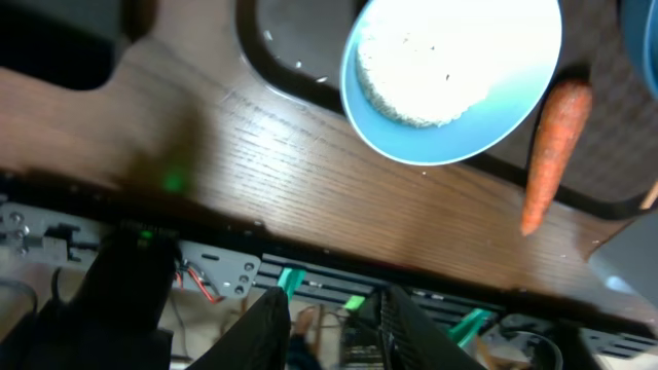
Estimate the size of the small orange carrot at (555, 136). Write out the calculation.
Real size ≈ 12.1 cm
Edge pixels: (521, 223), (578, 80)
Size in pixels = √((578 - 521)² + (223 - 80)²) = 154 px
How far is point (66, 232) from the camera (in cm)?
26.8
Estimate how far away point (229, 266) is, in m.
0.30
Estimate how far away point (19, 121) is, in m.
0.23
